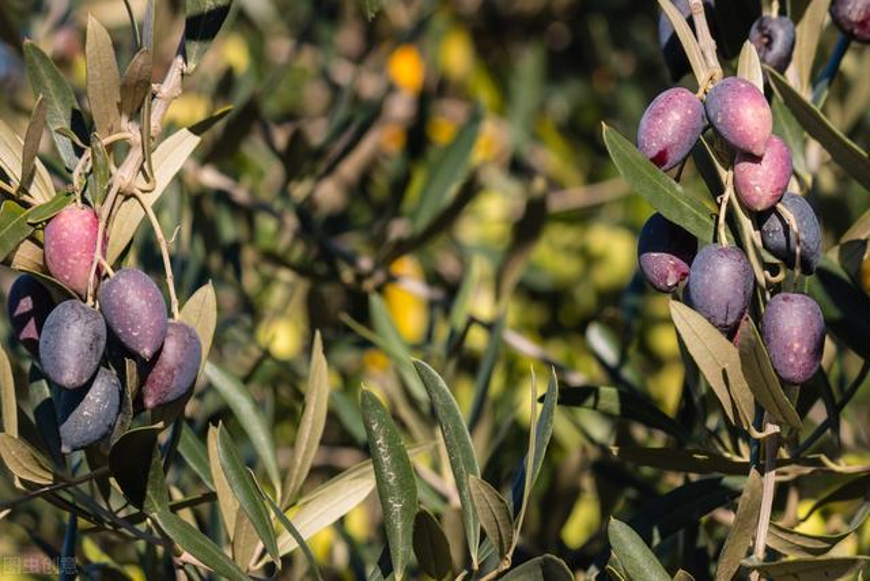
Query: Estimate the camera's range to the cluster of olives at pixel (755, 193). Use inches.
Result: Roughly 16.3 inches from the viewpoint.
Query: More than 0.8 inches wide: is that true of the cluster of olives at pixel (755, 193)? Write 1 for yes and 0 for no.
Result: 1
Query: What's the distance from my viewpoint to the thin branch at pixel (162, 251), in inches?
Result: It's roughly 17.1 inches from the lens.
